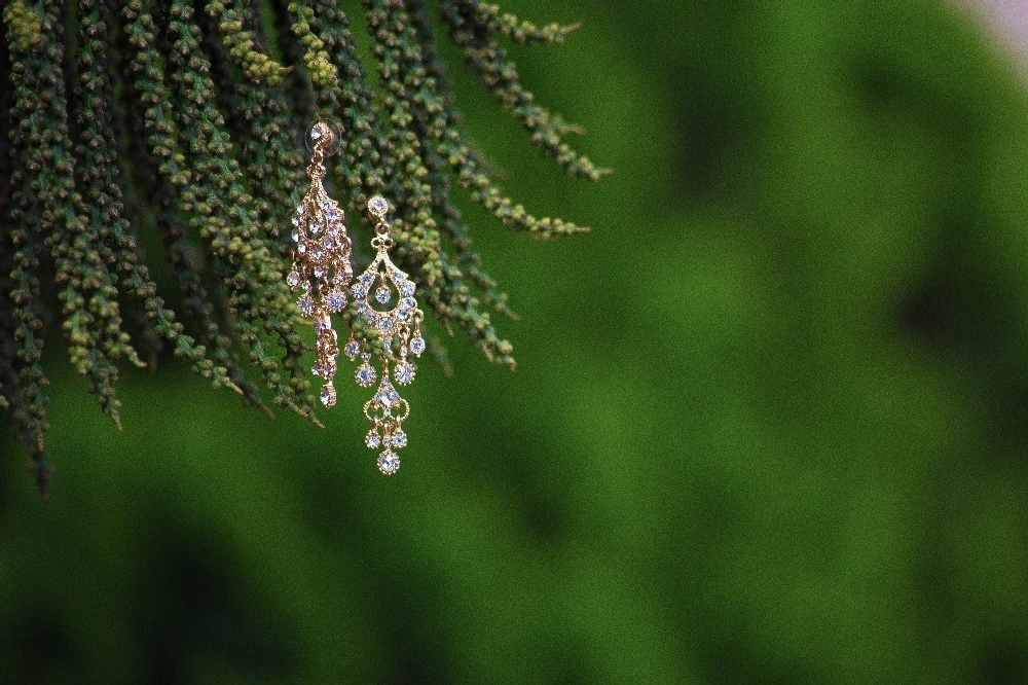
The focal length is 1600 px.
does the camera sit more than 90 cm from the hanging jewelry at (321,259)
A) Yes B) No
B) No
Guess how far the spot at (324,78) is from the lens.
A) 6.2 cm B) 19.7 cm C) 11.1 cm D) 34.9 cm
D) 34.9 cm
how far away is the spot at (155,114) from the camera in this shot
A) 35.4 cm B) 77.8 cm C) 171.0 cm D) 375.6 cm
A) 35.4 cm
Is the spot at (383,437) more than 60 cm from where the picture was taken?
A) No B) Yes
A) No
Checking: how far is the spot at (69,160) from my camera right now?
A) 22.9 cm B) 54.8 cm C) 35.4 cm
C) 35.4 cm
